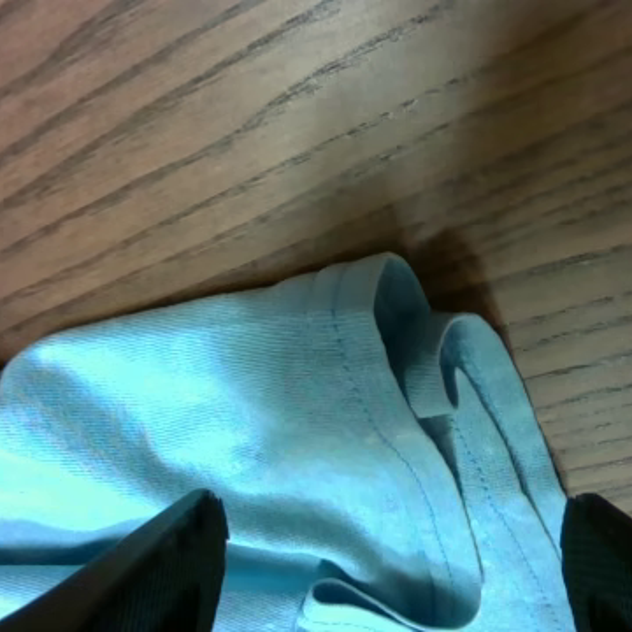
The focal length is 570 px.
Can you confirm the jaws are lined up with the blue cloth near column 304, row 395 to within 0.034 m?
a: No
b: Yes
b
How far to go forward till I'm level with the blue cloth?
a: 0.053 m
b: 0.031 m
b
